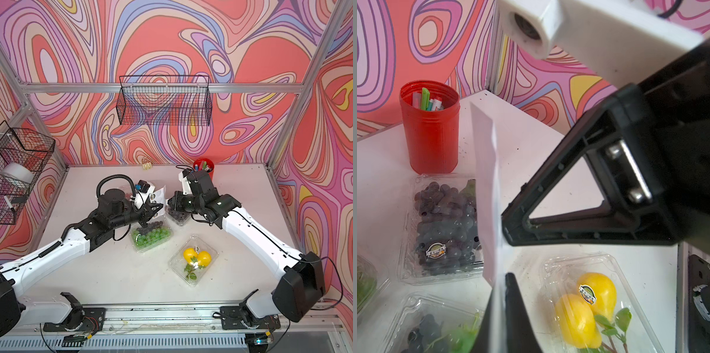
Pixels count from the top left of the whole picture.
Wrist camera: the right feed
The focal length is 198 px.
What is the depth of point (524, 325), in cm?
6.4
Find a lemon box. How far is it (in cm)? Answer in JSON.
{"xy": [593, 302], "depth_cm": 27.2}
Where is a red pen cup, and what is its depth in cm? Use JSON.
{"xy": [431, 137], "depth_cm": 37.3}
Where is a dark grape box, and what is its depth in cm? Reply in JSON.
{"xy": [444, 226], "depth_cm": 29.6}
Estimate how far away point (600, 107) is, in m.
0.088
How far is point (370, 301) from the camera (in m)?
0.245
